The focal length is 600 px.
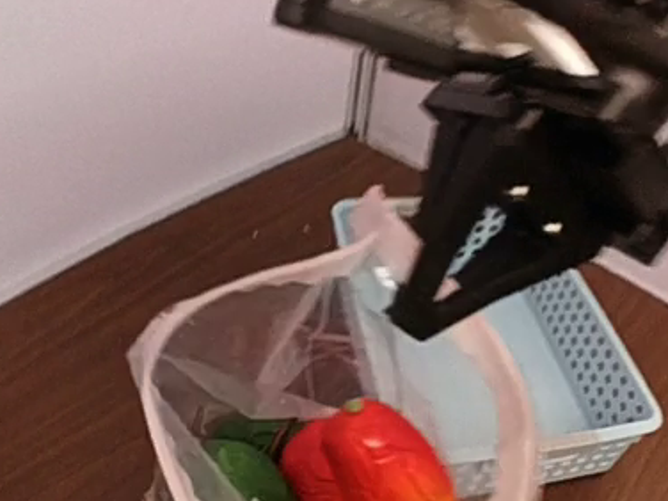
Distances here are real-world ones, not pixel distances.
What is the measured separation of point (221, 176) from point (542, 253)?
0.605 m

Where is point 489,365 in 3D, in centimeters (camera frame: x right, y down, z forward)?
(5.9, 4.4, 22.1)

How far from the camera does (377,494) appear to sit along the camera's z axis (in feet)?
0.734

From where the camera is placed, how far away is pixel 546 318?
1.818ft

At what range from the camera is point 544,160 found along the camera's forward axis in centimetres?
18.3

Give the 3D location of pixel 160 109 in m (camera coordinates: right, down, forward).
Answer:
(-0.196, -0.159, 0.646)

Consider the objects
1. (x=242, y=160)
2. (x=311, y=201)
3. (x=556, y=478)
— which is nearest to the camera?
(x=556, y=478)

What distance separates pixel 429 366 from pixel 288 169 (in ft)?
1.867

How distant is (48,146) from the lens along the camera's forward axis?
55.8 centimetres

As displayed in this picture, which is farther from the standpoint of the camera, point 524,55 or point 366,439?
point 366,439

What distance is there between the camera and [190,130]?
693 millimetres

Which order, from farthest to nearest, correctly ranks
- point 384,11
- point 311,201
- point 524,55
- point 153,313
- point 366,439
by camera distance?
point 311,201, point 153,313, point 366,439, point 524,55, point 384,11

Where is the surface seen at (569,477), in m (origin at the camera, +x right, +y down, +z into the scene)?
(0.184, 0.179, 0.422)

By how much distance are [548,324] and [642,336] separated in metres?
0.127

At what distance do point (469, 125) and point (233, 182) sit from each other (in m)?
0.578

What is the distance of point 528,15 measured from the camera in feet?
0.550

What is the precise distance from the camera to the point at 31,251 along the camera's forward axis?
592mm

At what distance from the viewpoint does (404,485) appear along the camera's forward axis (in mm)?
222

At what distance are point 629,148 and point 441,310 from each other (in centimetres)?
8.6

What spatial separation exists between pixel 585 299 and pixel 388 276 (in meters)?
0.340

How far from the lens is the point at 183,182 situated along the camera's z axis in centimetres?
72.5

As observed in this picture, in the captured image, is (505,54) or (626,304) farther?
(626,304)

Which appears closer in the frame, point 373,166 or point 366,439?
point 366,439
